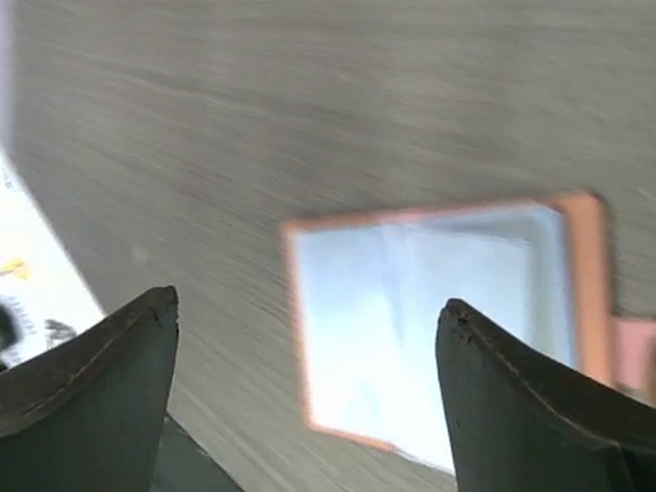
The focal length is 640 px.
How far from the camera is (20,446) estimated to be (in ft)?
0.237

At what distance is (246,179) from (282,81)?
6.1cm

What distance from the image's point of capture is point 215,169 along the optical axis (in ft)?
1.234

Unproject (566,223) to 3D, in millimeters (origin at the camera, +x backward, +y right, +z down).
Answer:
(-215, 79, -7)

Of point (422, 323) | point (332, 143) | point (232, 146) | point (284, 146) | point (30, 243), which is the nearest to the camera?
point (30, 243)

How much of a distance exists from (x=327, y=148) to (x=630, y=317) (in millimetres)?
154

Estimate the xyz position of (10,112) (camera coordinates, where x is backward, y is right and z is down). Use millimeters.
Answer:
(-668, -337, -142)

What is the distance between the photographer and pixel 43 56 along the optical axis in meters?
0.578

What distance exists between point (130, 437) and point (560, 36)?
0.589 ft

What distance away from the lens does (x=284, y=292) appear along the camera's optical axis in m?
0.338

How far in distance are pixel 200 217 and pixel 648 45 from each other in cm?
27.2

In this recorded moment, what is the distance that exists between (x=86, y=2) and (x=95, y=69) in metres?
0.054

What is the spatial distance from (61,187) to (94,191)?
0.258 feet

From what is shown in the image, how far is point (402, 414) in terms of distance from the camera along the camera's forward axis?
0.893ft

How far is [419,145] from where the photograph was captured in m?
0.260

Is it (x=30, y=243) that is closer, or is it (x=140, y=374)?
(x=140, y=374)

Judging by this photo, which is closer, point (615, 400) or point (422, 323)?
point (615, 400)

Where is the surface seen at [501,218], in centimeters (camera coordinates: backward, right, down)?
(-23.2, 6.2, -1.0)

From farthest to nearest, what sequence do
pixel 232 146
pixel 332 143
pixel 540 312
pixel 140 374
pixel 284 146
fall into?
pixel 232 146, pixel 284 146, pixel 332 143, pixel 540 312, pixel 140 374

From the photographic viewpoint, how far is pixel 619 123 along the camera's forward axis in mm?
199

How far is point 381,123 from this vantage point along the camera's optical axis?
274 mm

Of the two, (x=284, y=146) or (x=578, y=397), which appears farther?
(x=284, y=146)

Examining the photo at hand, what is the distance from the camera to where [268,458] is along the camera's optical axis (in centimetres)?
36.7
